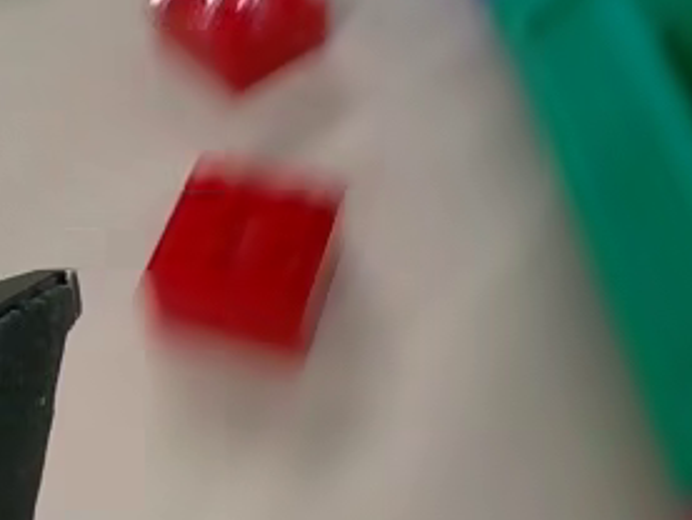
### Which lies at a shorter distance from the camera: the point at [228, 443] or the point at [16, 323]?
The point at [16, 323] is nearer.

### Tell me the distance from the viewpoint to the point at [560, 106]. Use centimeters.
About 19.9 cm from the camera.

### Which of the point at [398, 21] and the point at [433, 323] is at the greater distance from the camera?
the point at [398, 21]

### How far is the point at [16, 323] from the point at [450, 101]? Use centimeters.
Around 17.1 cm, point to point.

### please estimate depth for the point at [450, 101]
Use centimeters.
Its depth is about 24.2 cm.

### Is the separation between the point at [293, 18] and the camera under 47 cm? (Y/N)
Y

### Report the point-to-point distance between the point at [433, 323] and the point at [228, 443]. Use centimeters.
The distance is about 4.8 cm.

